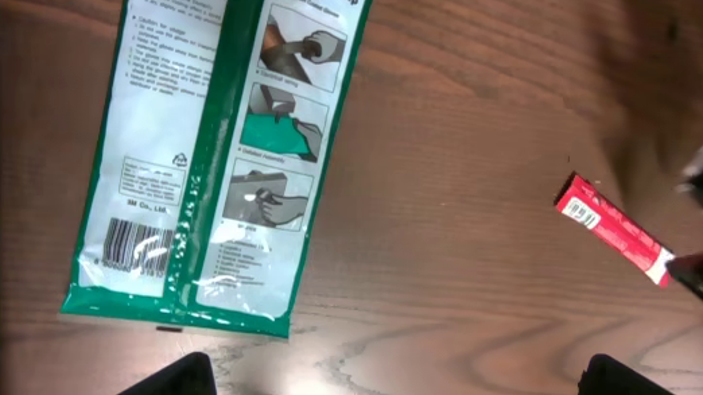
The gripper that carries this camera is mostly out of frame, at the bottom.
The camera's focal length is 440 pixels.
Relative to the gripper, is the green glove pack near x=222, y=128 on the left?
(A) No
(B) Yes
B
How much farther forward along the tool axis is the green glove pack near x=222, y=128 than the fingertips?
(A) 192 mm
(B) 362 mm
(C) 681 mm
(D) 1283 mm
A
